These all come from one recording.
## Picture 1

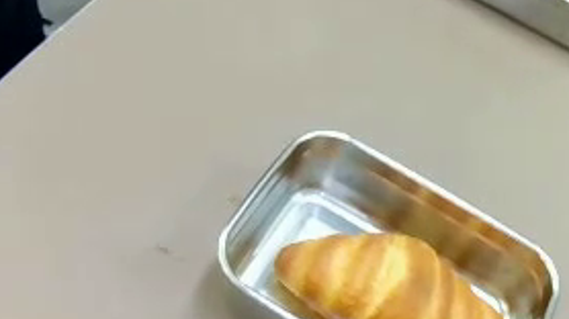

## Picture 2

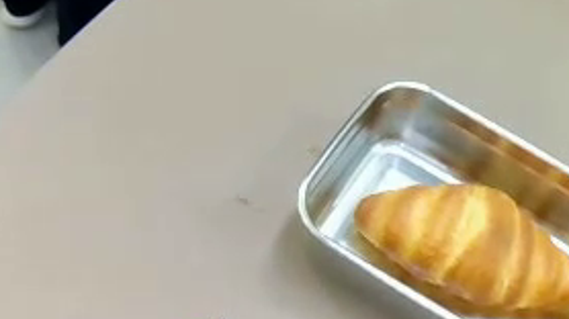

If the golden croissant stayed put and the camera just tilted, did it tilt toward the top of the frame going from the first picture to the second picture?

No

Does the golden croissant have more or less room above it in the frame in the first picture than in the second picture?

More

